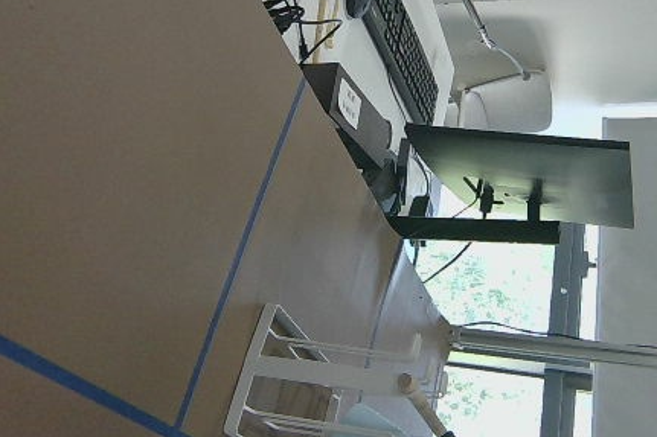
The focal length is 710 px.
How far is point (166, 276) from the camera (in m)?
0.590
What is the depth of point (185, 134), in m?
0.613
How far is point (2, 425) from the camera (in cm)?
44.0
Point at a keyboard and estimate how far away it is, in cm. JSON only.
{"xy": [389, 26], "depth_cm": 133.3}
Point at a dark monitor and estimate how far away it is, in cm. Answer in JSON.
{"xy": [580, 178], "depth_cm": 107.9}
